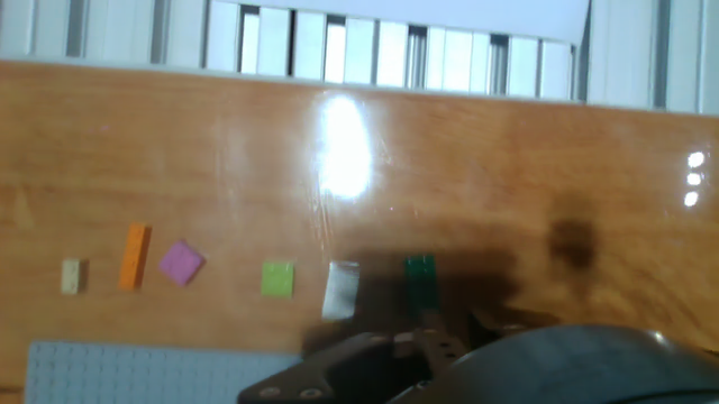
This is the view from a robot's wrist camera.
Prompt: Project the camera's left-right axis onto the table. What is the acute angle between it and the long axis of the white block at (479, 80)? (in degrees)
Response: about 90°

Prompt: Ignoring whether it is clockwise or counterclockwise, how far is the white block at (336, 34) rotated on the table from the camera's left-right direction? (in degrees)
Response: about 90°

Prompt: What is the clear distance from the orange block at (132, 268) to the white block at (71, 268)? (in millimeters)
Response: about 19 mm

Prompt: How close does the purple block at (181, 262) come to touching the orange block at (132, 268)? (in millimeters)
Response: about 11 mm

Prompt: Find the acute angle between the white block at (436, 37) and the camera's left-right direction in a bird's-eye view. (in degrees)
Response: about 87°

